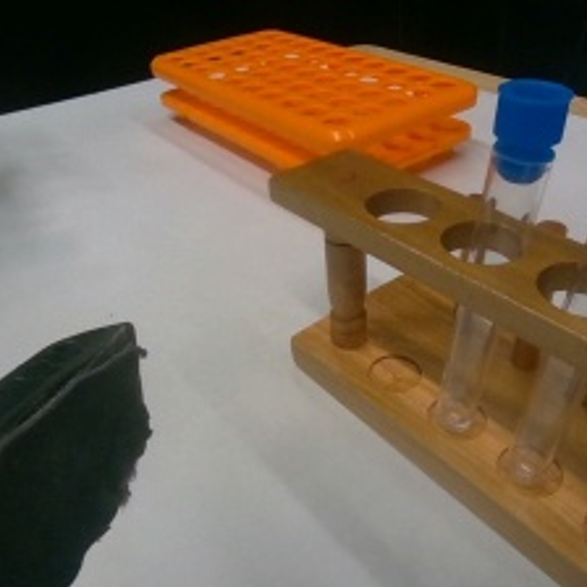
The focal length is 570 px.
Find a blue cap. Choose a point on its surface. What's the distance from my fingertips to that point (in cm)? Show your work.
Where the fingertips would meet: pixel (405, 347), depth ≈ 11.2 cm
Blue cap: pixel (533, 106), depth ≈ 11.9 cm
Forward = object depth - fingertip depth = 11.9 - 11.2 = 0.7 cm
Right of the fingertips ≈ 2.7 cm
Down from the fingertips ≈ -5.0 cm
Total distance = sqrt(forward^2 + right^2 + down^2) = sqrt(0.7^2 + 2.7^2 + (-5.0)^2) = 5.7 cm
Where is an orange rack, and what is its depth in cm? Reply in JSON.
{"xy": [289, 95], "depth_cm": 36.7}
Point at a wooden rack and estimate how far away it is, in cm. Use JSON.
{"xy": [370, 352], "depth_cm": 22.2}
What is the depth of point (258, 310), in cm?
27.0
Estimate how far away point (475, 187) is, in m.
0.361
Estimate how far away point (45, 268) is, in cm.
30.5
